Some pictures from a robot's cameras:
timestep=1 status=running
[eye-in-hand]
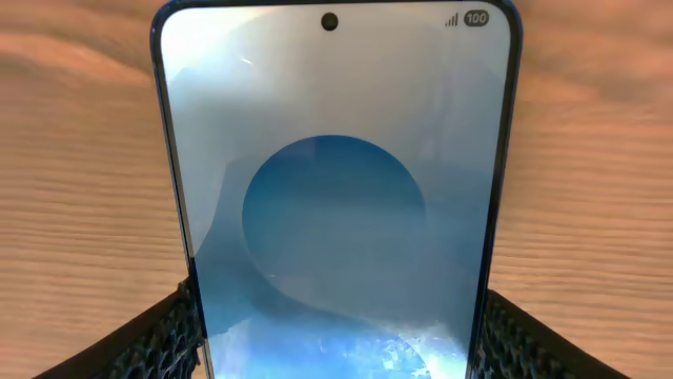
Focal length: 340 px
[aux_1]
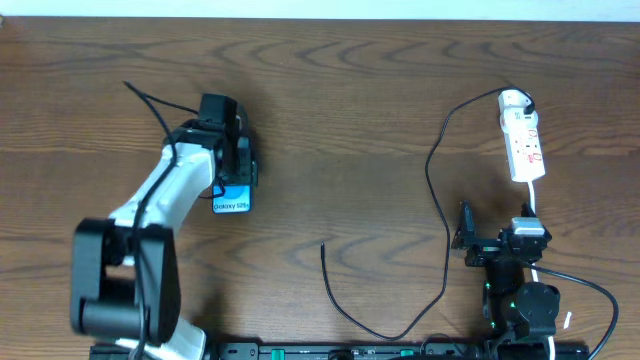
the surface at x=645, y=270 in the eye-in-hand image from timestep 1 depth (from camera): 136 millimetres
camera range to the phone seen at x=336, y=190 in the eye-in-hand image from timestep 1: 77 millimetres
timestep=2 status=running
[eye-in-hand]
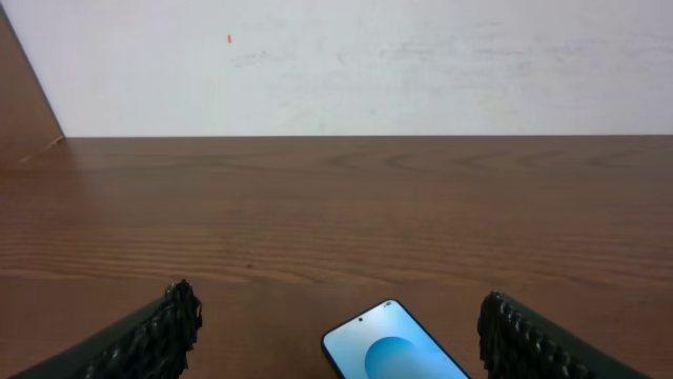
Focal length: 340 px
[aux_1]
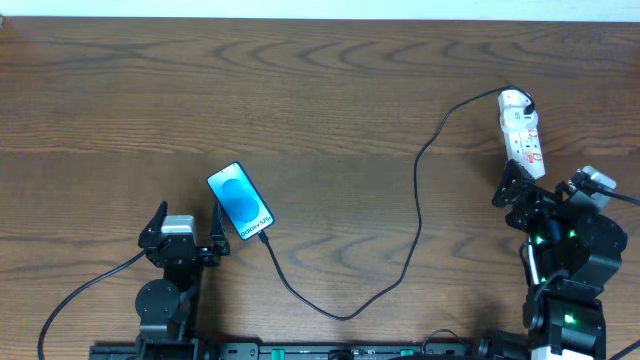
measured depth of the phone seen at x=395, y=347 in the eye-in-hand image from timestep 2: 252 millimetres
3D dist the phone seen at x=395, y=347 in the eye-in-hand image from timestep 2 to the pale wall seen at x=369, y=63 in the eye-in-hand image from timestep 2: 438 millimetres
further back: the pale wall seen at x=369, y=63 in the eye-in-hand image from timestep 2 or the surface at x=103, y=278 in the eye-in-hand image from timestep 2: the pale wall seen at x=369, y=63 in the eye-in-hand image from timestep 2
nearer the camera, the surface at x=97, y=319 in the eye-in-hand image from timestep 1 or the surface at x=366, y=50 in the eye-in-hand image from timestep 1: the surface at x=366, y=50 in the eye-in-hand image from timestep 1
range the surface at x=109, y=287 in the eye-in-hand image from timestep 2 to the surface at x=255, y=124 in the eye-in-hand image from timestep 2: 364 millimetres
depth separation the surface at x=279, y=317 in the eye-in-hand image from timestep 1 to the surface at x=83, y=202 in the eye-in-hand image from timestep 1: 47 millimetres
